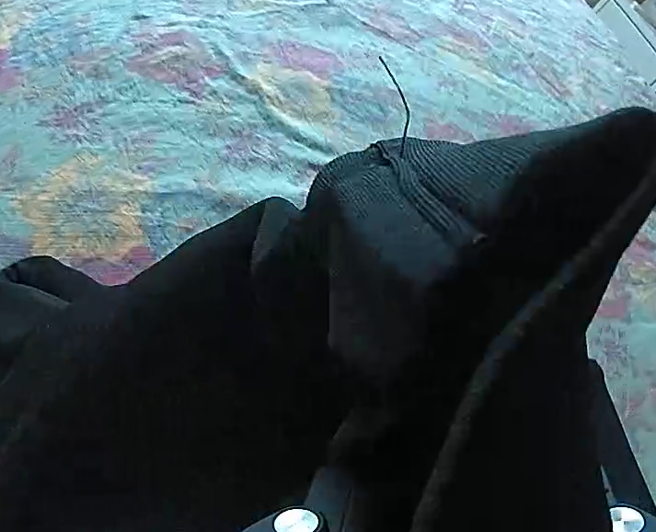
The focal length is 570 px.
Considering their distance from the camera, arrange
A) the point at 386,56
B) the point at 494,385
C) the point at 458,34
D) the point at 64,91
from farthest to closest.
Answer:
the point at 458,34
the point at 386,56
the point at 64,91
the point at 494,385

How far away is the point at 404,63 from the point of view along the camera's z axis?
52.7cm

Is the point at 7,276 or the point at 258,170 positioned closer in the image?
the point at 7,276

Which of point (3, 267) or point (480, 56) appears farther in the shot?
point (480, 56)

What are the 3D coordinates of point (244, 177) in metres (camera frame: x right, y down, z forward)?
(-0.054, -0.055, 0.352)

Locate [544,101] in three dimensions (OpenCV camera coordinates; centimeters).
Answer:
(25.6, -20.4, 62.6)

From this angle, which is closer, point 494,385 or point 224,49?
point 494,385

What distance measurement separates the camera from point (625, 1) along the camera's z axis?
183.0 cm

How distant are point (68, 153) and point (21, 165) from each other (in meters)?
0.031

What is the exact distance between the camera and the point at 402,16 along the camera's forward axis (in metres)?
0.588

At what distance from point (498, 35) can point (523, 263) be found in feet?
2.291

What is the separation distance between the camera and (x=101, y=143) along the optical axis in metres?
0.318

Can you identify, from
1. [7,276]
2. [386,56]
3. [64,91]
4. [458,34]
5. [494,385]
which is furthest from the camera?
[458,34]

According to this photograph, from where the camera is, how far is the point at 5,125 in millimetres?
292

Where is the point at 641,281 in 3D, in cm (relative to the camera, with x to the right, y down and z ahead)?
(30.9, 1.5, 49.5)

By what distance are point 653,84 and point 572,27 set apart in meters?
1.014

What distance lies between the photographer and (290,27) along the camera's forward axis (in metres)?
0.480

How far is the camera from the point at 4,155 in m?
0.282

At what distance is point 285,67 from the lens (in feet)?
1.444

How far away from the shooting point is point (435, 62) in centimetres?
55.7

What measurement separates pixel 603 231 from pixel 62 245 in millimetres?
263

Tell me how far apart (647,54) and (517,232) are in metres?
2.101
